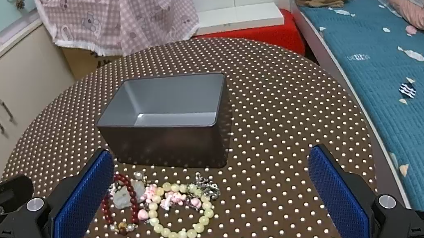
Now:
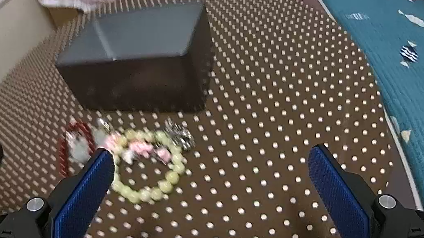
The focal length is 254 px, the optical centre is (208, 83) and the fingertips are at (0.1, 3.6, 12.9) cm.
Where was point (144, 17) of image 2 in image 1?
[170, 83]
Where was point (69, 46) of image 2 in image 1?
[104, 107]
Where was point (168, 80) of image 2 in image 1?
[195, 141]
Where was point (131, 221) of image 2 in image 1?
out of view
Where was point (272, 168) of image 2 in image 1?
[282, 211]
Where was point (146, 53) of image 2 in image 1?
[180, 123]
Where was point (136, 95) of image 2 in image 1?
[167, 152]
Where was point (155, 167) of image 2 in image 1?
[188, 213]
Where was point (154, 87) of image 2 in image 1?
[183, 146]
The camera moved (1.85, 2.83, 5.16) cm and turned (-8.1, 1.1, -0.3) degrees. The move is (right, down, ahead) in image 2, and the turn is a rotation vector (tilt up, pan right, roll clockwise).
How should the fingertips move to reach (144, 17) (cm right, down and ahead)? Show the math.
Match in image 1: (170, 83)
Lens distortion: too large to triangulate
Estimated depth ≈ 25.1 cm
Right of the camera ≈ -6.6 cm
Down from the camera ≈ -6.8 cm
From the fingertips = (right, down, depth) - fingertips = (-6.6, -6.8, 25.1) - (0.1, 3.6, 12.9) = (-6.7, -10.4, 12.2) cm
Between the fingers? no
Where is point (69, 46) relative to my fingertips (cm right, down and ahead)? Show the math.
Match in image 1: (104, 107)
Lens distortion: too large to triangulate
Estimated depth ≈ 24.1 cm
Right of the camera ≈ -14.9 cm
Down from the camera ≈ -3.9 cm
From the fingertips = (right, down, depth) - fingertips = (-14.9, -3.9, 24.1) - (0.1, 3.6, 12.9) = (-15.0, -7.5, 11.2) cm
Between the fingers? no
